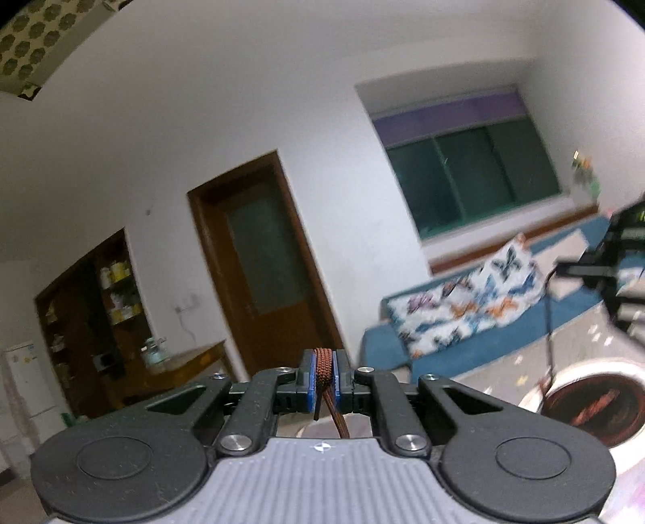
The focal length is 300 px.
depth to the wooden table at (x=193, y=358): 1.84 m
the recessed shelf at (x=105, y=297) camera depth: 2.56 m
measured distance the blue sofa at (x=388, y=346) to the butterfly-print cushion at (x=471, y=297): 0.74 m
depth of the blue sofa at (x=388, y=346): 1.55 m
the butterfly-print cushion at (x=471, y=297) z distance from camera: 1.83 m
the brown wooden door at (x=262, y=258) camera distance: 2.55 m
